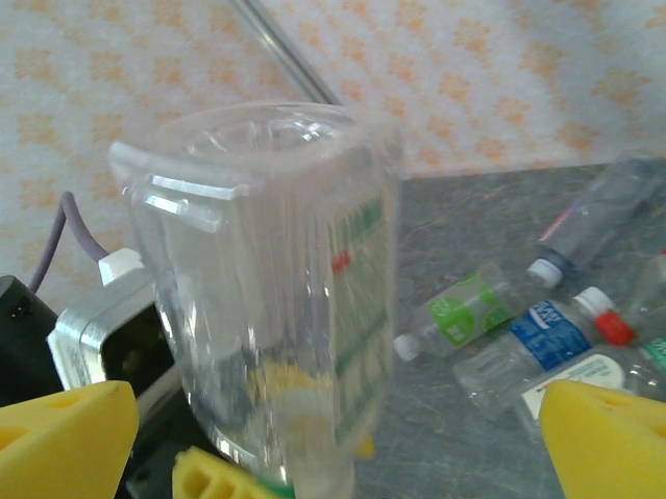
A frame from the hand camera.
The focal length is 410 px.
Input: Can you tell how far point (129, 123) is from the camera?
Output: 26.1 in
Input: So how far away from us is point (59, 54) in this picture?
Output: 23.9 in
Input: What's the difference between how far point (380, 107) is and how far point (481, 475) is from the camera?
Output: 14.9 in
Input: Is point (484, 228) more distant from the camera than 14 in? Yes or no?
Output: Yes
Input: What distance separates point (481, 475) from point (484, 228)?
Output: 13.6 in
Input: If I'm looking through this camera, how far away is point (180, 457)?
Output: 6.3 in
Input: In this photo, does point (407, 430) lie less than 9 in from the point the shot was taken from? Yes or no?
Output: No
